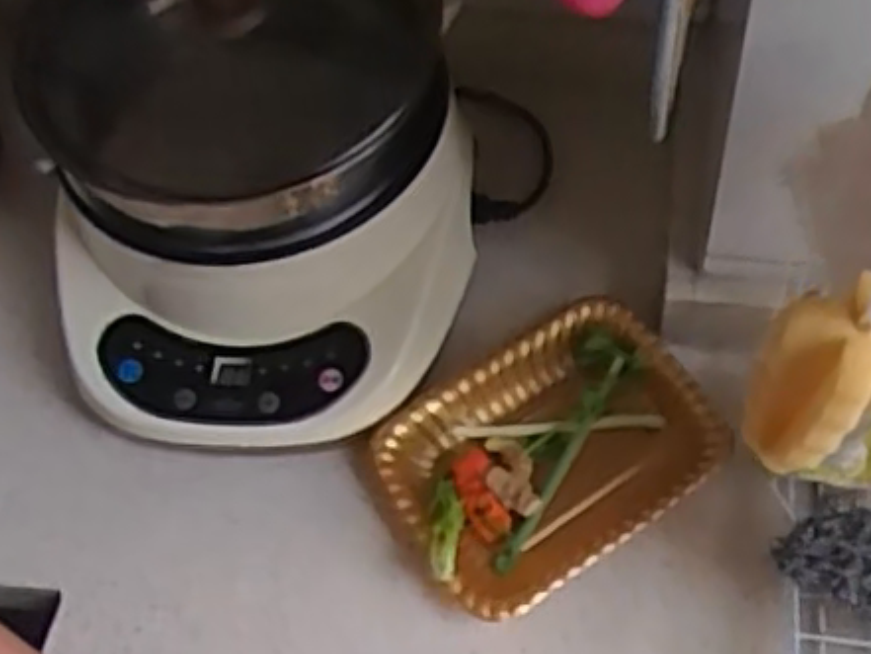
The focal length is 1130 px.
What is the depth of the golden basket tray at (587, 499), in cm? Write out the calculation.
Edge pixels: (415, 546), (678, 361)
Physical span ≈ 19.3 cm
Span in the image = √((678 − 415)² + (546 − 361)²) = 322 px
Distance = focal length × physical span / span in the image = 1130 × 19.3 / 322 = 67.7 cm
